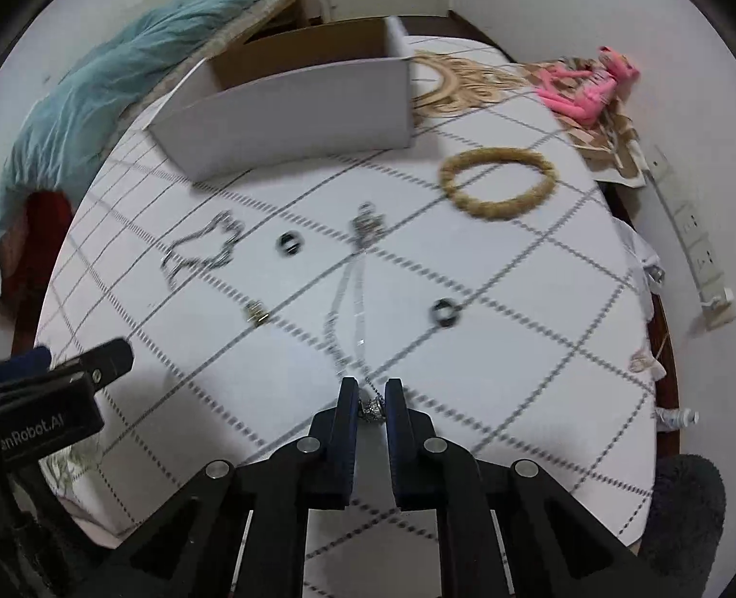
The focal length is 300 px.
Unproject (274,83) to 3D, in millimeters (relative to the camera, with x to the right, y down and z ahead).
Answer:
(-53, -123, 131)

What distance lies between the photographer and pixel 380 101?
150 millimetres

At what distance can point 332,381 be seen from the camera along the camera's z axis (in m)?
0.13

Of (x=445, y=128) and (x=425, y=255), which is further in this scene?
(x=445, y=128)

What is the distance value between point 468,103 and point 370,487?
11.15 inches

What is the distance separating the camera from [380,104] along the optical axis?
0.498 ft

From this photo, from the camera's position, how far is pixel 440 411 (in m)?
0.12

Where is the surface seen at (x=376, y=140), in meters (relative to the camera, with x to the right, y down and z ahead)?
(0.005, -0.107, 0.180)

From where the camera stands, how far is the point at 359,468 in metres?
0.12

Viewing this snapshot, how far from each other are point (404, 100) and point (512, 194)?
88 mm

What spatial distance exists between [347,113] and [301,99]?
0.03 meters

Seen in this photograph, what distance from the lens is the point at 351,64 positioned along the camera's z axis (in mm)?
124

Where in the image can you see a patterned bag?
[609,129]

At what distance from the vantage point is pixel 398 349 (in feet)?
0.45

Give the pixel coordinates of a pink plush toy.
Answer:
[590, 88]

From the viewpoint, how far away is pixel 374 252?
156 millimetres

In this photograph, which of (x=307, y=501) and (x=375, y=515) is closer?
(x=307, y=501)

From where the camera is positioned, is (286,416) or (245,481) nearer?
(245,481)

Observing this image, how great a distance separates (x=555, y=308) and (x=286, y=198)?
0.17m

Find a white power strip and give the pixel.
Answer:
(686, 235)
